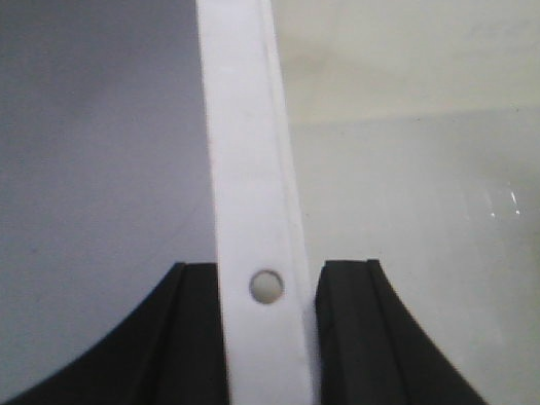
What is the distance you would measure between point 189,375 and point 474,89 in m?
0.29

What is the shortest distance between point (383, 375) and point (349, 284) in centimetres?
2.2

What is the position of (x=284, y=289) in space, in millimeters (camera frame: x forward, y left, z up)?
(93, -3, -16)

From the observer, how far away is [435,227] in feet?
1.06

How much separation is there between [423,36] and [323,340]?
0.22 metres

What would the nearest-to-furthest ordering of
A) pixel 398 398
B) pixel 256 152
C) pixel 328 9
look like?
pixel 398 398
pixel 256 152
pixel 328 9

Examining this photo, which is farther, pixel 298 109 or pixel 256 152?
pixel 298 109

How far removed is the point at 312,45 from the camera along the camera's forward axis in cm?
25.6

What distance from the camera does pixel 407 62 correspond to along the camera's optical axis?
0.925ft

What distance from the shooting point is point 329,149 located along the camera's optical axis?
0.33 metres

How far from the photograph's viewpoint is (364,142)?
1.094ft

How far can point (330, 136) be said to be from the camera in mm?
334

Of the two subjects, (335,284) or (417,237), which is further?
(417,237)

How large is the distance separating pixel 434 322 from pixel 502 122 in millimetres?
146

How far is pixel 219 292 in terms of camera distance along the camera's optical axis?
0.10m

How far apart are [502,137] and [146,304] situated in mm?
312

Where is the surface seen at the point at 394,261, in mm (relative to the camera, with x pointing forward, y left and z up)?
(311, -75, -36)

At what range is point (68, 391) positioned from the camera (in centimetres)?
7.1

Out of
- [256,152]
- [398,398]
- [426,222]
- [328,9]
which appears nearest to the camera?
[398,398]

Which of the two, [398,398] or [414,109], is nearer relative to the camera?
[398,398]

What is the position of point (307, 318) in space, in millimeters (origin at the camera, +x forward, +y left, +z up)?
(93, -7, -21)

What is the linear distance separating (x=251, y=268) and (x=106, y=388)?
3.1cm

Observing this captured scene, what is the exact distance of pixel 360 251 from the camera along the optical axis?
0.31m
